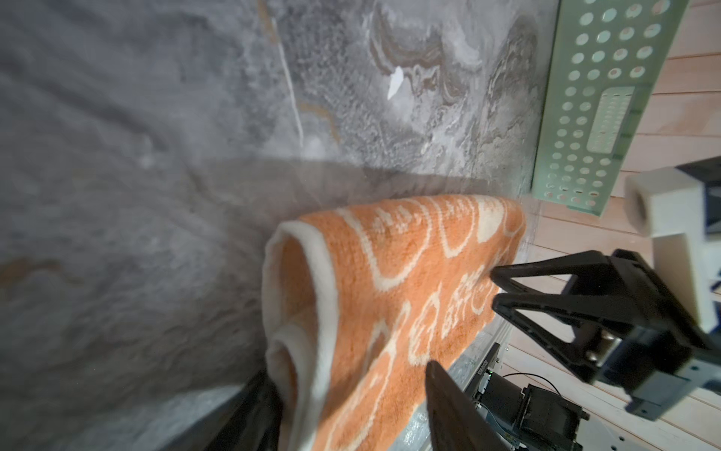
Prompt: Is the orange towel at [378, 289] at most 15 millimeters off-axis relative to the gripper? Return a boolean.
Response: False

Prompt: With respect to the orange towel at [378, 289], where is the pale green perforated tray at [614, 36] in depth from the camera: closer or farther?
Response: Farther

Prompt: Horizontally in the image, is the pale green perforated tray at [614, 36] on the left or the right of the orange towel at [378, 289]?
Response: Right

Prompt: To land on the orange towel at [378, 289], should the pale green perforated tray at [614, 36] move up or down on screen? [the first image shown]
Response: Down

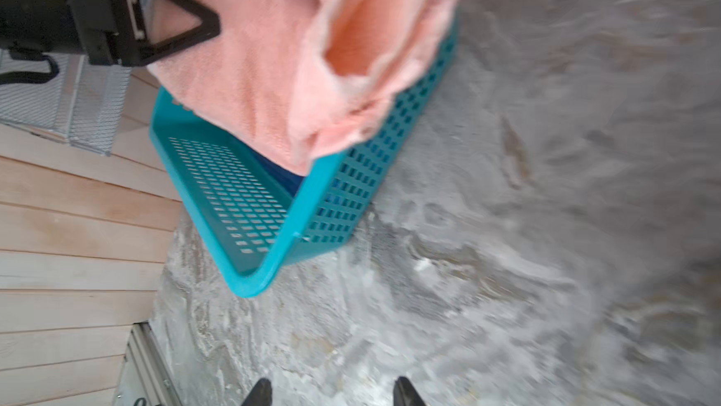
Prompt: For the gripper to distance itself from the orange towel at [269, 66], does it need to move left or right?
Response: Right

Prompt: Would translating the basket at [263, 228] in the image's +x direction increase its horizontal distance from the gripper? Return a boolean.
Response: False

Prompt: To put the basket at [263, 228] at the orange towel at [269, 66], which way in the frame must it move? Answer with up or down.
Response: Up

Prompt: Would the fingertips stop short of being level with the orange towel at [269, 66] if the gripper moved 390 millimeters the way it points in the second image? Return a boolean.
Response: False

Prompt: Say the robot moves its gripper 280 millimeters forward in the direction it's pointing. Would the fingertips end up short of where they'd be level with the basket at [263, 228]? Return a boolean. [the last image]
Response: False

